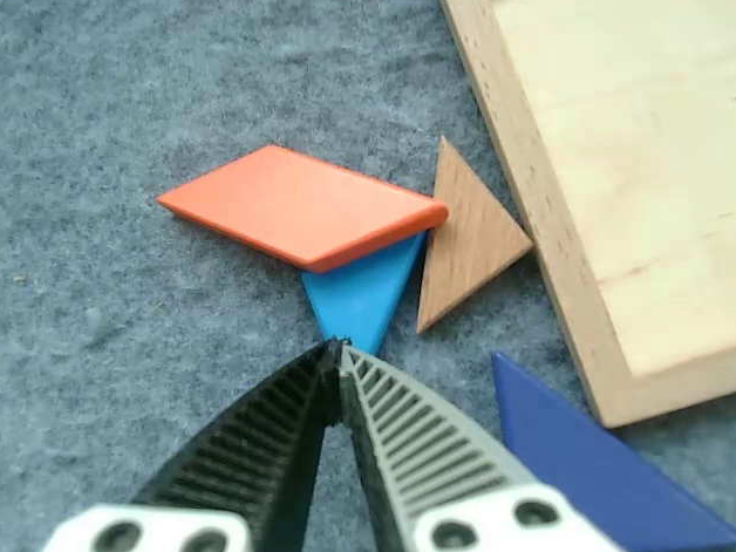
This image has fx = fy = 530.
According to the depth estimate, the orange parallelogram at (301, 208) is 122 mm from the camera.
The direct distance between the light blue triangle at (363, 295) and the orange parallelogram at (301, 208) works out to 25 mm.
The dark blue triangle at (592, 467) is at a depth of 110 mm.
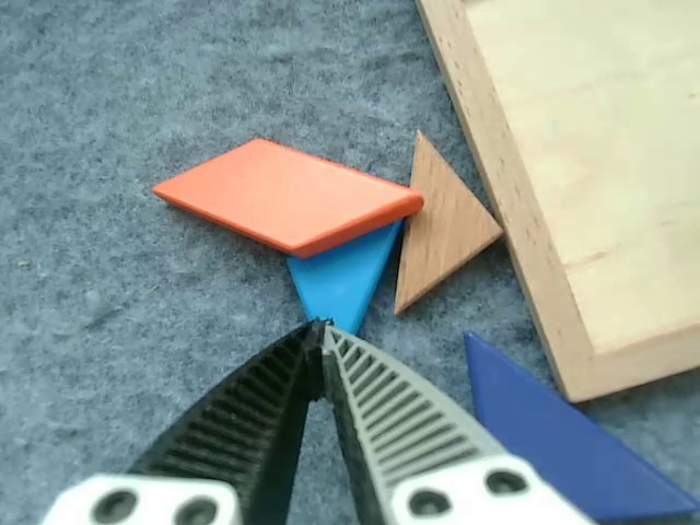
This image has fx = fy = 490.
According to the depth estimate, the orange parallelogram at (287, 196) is 122 mm from the camera.
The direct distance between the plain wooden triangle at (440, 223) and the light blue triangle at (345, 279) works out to 27 mm.
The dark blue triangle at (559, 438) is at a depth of 111 mm.
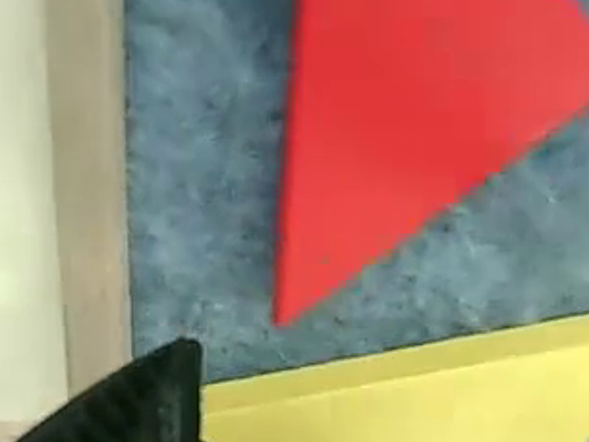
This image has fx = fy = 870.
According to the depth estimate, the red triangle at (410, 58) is 127 mm from the camera.
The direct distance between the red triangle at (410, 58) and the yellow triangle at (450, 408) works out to 66 mm.
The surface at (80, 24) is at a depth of 123 mm.
